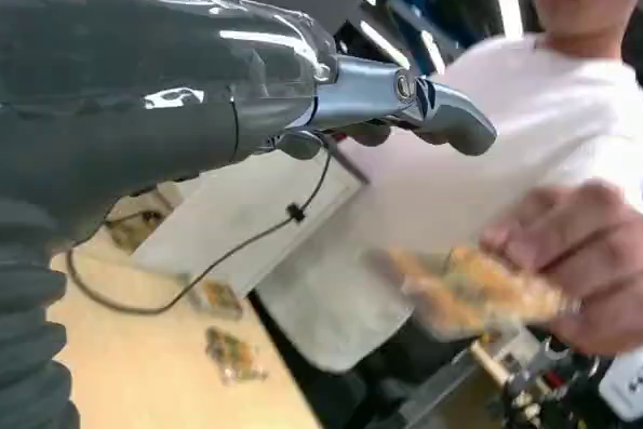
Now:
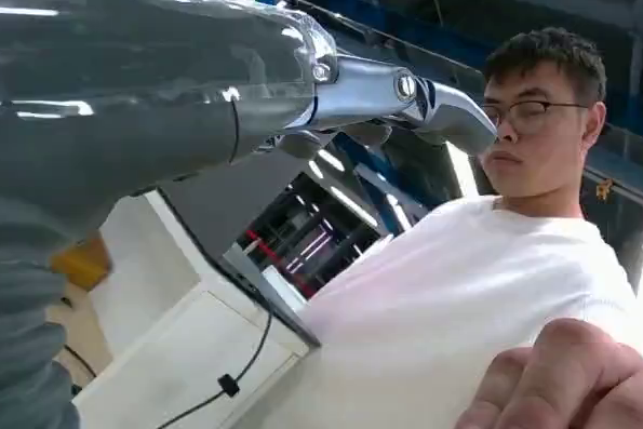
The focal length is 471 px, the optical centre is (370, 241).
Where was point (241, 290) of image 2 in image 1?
hidden
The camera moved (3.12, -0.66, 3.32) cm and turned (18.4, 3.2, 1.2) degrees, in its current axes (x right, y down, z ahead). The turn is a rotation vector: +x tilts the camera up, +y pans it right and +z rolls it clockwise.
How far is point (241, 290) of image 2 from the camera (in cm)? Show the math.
Same point in image 1: hidden, so can't triangulate
Depth ≈ 53.2 cm
